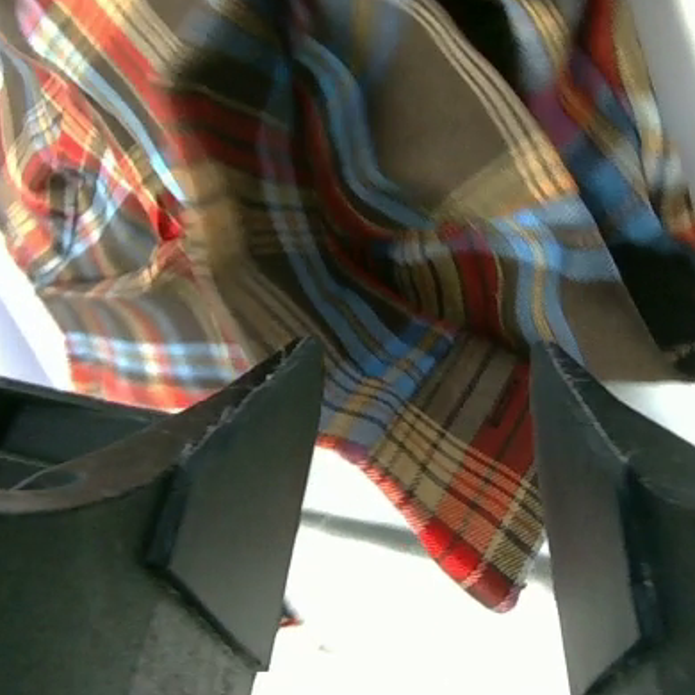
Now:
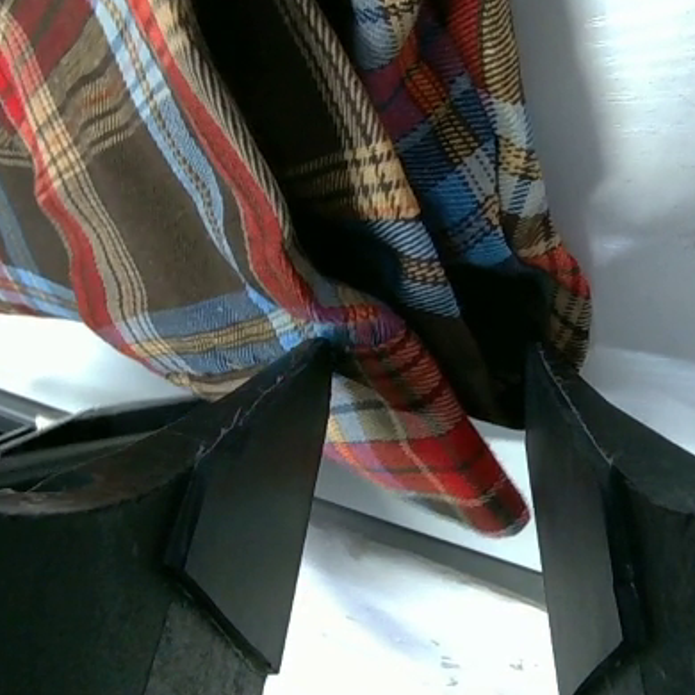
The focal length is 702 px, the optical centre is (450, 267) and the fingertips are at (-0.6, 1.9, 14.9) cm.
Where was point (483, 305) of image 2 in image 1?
[645, 283]
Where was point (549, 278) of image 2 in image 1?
out of view
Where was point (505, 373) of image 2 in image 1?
[676, 345]
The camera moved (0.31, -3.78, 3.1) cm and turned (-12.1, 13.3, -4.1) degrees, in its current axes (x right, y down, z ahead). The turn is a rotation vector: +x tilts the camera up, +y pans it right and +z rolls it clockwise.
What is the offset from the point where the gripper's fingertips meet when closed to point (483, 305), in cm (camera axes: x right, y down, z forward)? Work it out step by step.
Same point in image 1: (645, 283)
Lens distortion: small
Corrected for the turn = (645, 283) rotated by (12.1, -13.3, 4.1) degrees = (482, 143)
Parallax in y = 143 − 305 = -162 px
Pixels from centre = 143 − 267 = -124 px
Depth = (focal length × move down − pixels from centre × move ahead) ÷ parallax = (702 × (-3.78) − (-124) × 3.1) ÷ (-162) = (-2653.56 − (-384.4)) ÷ (-162) = -2269.16 ÷ (-162) = 14.0 cm
Right of the camera = (x − centre x) × depth ÷ focal length = (483 − 450) × 14.0 ÷ 702 = 0.7 cm
Down from the camera = (y − centre y) × depth ÷ focal length = (305 − 267) × 14.0 ÷ 702 = 0.8 cm
Offset = (right, down, depth) − fingertips = (0.7, 0.8, 14.0) − (-0.6, 1.9, 14.9) = (1.3, -1.1, -0.9) cm
Between the fingers? maybe
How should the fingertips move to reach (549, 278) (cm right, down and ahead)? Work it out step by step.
Same point in image 1: out of view, so can't triangulate
Depth by eye ≈ 13.6 cm
Right of the camera = (x − centre x) × depth ÷ focal length = (549 − 450) × 13.6 ÷ 702 = 1.9 cm
Down from the camera = (y − centre y) × depth ÷ focal length = (278 − 267) × 13.6 ÷ 702 = 0.2 cm
Offset = (right, down, depth) − fingertips = (1.9, 0.2, 13.6) − (-0.6, 1.9, 14.9) = (2.5, -1.7, -1.3) cm
Between the fingers? no
